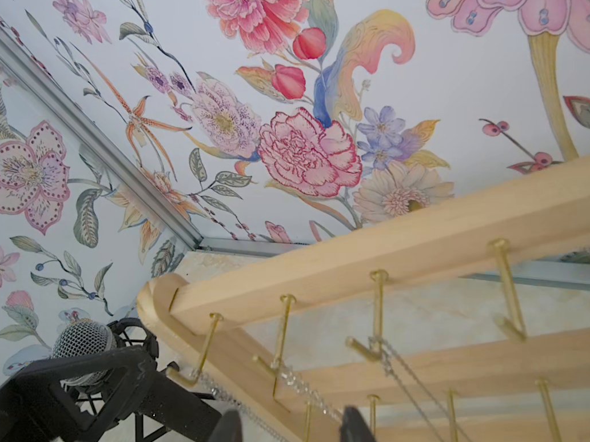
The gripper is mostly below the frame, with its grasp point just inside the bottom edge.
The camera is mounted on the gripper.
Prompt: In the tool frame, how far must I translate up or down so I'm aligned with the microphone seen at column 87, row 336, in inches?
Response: It's 5.6 in down in the gripper's frame.

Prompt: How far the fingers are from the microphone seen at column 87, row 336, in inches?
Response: Around 11.5 in, I'd say.

